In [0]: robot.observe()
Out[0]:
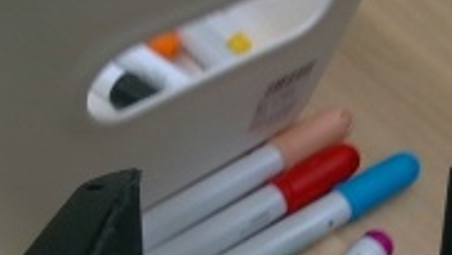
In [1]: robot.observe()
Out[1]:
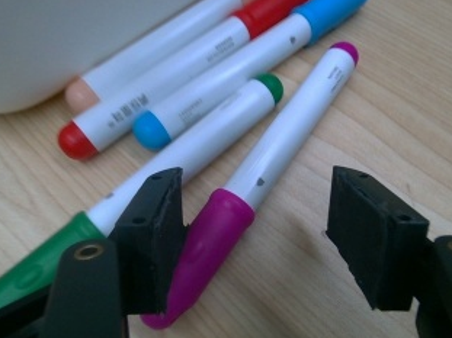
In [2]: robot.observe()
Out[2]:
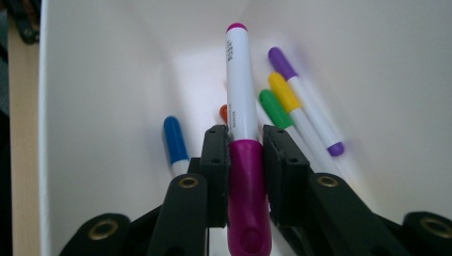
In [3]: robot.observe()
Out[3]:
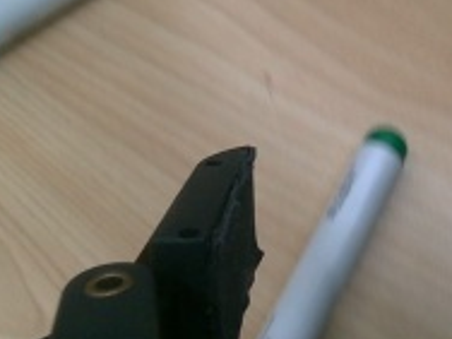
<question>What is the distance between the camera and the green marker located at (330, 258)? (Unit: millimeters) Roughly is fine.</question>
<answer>148 millimeters.</answer>
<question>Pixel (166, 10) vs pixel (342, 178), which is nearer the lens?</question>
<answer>Pixel (342, 178).</answer>
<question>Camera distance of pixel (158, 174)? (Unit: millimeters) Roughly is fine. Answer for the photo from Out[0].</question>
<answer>189 millimeters.</answer>
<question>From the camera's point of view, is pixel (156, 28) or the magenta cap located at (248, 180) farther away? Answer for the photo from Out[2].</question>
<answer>Pixel (156, 28).</answer>
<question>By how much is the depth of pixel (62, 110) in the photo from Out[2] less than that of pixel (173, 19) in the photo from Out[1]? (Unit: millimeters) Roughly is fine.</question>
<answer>50 millimeters.</answer>
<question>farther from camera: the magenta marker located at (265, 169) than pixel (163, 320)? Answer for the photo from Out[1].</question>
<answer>Yes.</answer>
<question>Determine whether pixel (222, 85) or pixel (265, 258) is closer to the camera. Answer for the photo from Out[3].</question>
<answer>Pixel (265, 258).</answer>
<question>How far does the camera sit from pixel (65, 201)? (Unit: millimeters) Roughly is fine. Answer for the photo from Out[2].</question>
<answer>75 millimeters.</answer>
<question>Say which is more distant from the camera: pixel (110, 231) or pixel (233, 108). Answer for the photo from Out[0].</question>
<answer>Pixel (233, 108).</answer>
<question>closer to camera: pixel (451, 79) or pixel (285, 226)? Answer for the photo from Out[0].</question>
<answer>Pixel (285, 226).</answer>
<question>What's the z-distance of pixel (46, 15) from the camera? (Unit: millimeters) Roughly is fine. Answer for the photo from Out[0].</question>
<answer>101 millimeters.</answer>
